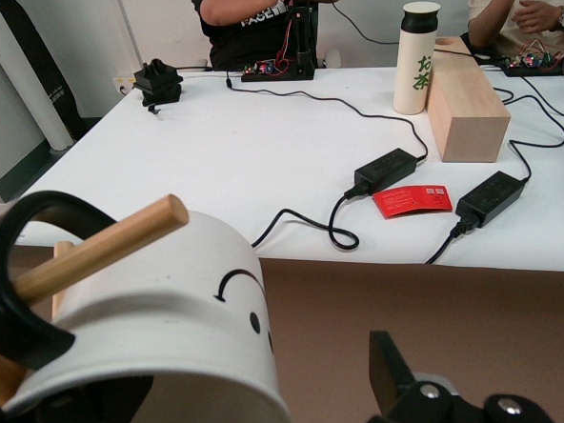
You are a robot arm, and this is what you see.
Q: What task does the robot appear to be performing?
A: Handling a white cup
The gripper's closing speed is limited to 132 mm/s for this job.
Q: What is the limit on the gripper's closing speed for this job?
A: 132 mm/s
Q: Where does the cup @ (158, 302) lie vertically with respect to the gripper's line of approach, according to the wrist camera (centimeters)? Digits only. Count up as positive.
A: 3
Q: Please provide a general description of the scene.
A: A white cup-like object with a dark handle and a face drawn on it is close to the camera, with a wooden rod beside it and a black gripper part at the lower right. Beyond it is a white table holding black power adapters, cables, a red packet, a wooden block and a white bottle. Two people are partly visible on the far side of the table.
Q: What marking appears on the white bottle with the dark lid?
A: The bottle bears green markings on its side.
